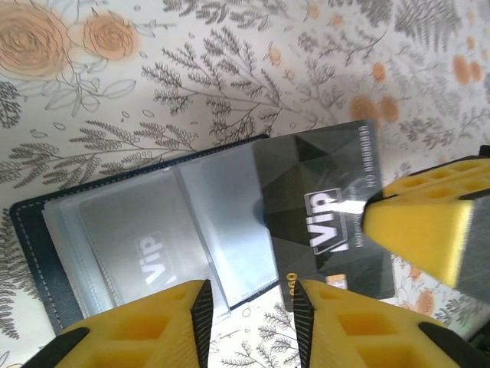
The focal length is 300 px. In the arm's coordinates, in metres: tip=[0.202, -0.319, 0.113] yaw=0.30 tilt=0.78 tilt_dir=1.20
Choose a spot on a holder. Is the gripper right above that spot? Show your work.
Holder: at (46, 253)
Going straight down, the gripper lands at: (171, 264)
Offset right in the picture ≈ -0.061 m
Offset up in the picture ≈ 0.009 m
Picture right, in the arm's axes = (cos(yaw), sin(yaw)) = (cos(0.30), sin(0.30)) = (0.955, 0.296)
Picture up, in the arm's axes = (-sin(yaw), cos(yaw)) = (-0.296, 0.955)
Move = offset right × picture right + offset up × picture up = -0.061 × (0.955, 0.296) + 0.009 × (-0.296, 0.955) = (-0.061, -0.009) m
Target = tip + move = (0.202, -0.319) + (-0.061, -0.009) = (0.141, -0.328) m
Distance to move = √((-0.061)² + (-0.009)²) = 0.062 m
Lined up (within 0.02 m)? 0.062 ≥ 0.02, so no
